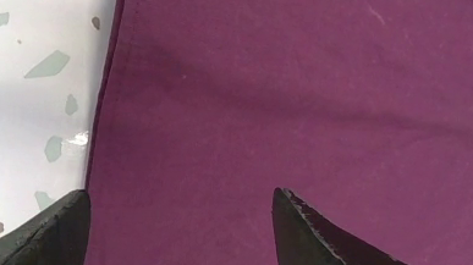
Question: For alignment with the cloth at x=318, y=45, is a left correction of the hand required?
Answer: Nope

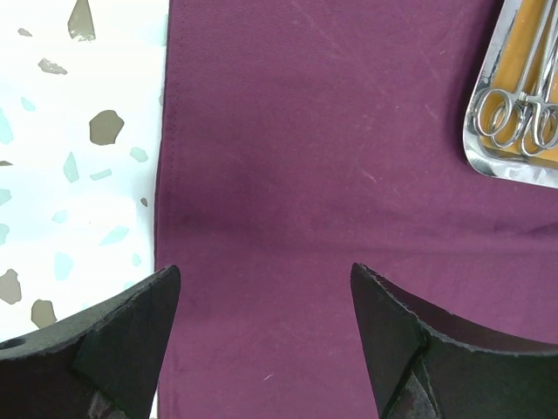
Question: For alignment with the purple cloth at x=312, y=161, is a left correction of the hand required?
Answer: Nope

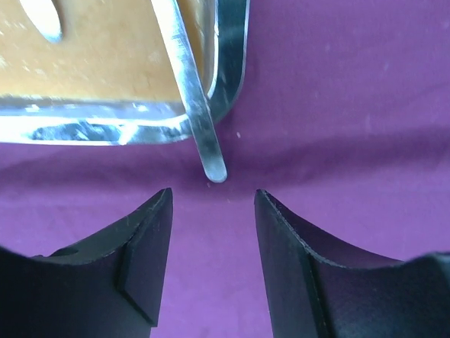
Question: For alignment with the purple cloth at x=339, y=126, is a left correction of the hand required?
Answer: Nope

